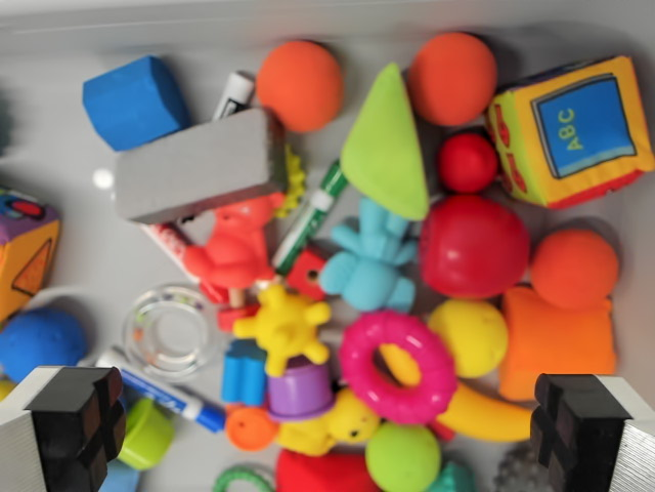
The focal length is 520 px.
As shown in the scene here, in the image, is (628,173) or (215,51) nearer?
(628,173)

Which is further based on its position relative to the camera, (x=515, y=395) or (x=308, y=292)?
(x=515, y=395)

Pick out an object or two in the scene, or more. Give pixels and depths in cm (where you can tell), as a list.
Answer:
- purple cup [300,390]: 40.3 cm
- yellow banana [481,412]: 43.1 cm
- grey bin [61,256]: 42.8 cm
- yellow spiky toy [285,326]: 38.7 cm
- pink ring [397,367]

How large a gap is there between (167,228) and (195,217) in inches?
0.91

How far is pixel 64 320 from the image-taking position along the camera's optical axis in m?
0.42

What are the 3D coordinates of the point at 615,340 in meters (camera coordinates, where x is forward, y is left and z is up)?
(0.414, -0.223, -0.074)

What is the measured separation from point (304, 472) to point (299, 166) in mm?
259

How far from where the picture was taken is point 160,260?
1.402 ft

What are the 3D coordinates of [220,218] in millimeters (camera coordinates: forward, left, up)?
(371, 81, 21)

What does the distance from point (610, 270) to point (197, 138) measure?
0.31 meters

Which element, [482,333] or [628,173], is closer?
[628,173]

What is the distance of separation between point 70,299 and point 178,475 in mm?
188

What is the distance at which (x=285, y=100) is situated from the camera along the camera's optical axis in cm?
34.3

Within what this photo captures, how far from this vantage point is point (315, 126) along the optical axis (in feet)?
1.18

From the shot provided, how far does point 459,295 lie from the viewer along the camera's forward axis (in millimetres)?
372

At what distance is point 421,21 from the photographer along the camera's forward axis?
1.051ft

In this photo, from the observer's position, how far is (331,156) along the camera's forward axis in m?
0.40

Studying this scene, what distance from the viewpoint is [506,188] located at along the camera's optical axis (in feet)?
1.27
